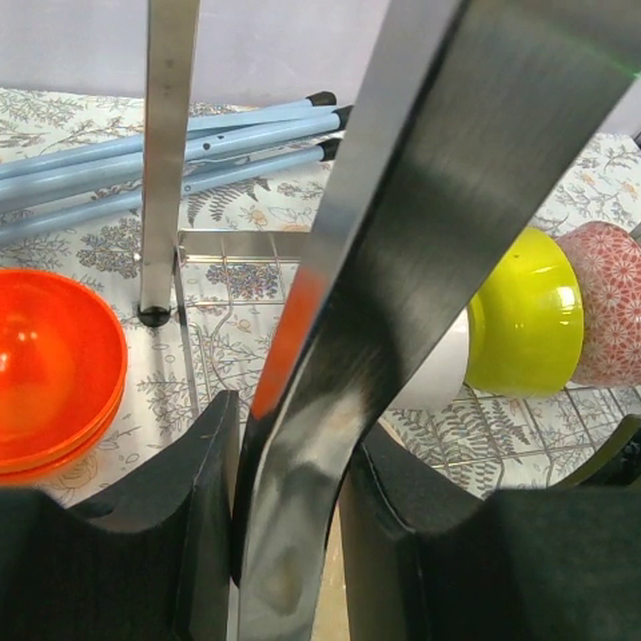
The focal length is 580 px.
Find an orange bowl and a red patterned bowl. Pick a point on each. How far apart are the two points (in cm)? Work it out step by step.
Orange bowl: pixel (2, 353), depth ≈ 30.4 cm
Red patterned bowl: pixel (622, 303), depth ≈ 33.8 cm
Offset across the image ≈ 35.1 cm
Depth offset = 33.8 - 30.4 = 3.4 cm
Straight-line distance = √(offset across the image² + depth offset²) = √(35.1² + 3.4²) = 35.3 cm
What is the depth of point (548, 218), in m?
0.59
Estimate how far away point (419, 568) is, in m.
0.05
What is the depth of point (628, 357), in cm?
34.3
